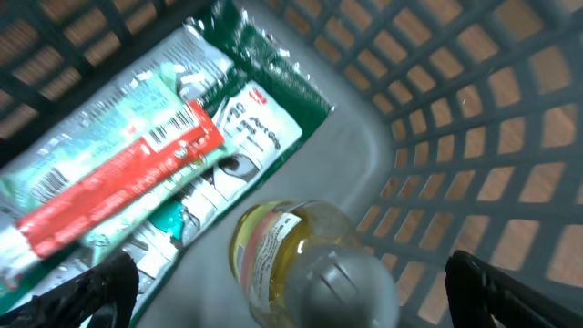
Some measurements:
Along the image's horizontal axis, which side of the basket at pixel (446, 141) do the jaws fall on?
left
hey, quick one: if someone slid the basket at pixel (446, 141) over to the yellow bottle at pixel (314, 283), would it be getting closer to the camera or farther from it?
closer
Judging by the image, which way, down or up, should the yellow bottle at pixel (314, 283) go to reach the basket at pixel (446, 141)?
up
